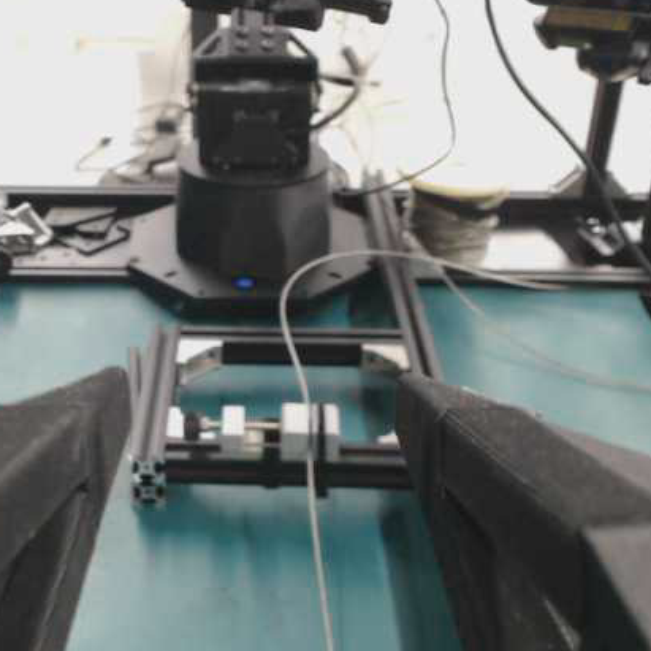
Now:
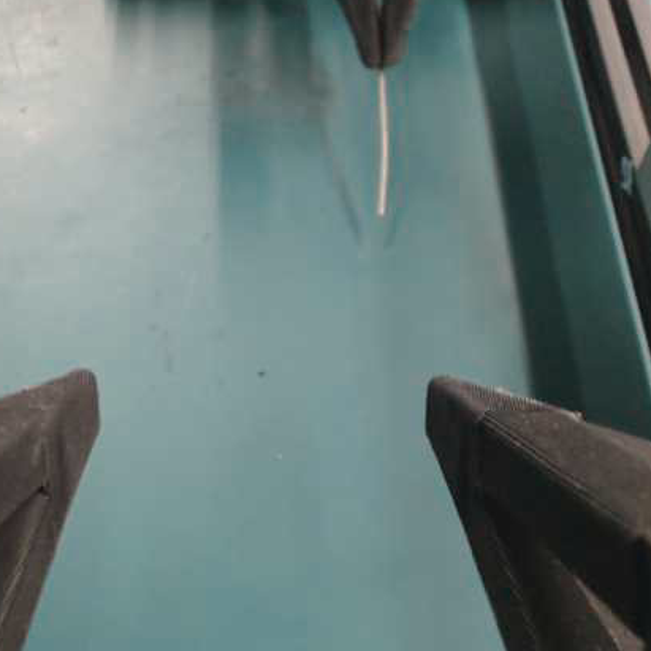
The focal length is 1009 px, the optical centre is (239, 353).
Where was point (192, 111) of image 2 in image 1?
[198, 616]
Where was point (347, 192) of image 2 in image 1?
out of view
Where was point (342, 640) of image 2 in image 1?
out of view
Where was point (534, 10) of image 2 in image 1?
[427, 546]
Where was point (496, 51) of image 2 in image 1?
[401, 575]
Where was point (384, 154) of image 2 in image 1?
[327, 648]
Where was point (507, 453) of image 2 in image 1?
on the gripper
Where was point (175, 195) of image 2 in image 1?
out of view
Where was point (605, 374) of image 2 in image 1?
out of view
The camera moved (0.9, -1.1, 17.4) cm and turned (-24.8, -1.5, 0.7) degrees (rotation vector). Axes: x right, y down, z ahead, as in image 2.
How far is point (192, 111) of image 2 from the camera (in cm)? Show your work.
Match in image 1: (198, 616)
Lens distortion: small
With the camera's turn undone = (198, 616) rotated by (24.8, 1.5, -0.7) degrees = (226, 172)
Parallax in y = 172 - 111 = 61 px
Pixels from centre = 172 - 353 = -181 px
Depth = (focal length × move down - pixels from centre × move ahead) / parallax = (1009 × (-1.1) - (-181) × 17.4) / 61 = (-1109.9 - (-3149.4)) / 61 = 2039.5 / 61 = 33.4 cm
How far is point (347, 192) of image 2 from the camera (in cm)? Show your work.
Match in image 1: out of view, so can't triangulate
Depth ≈ 31.7 cm
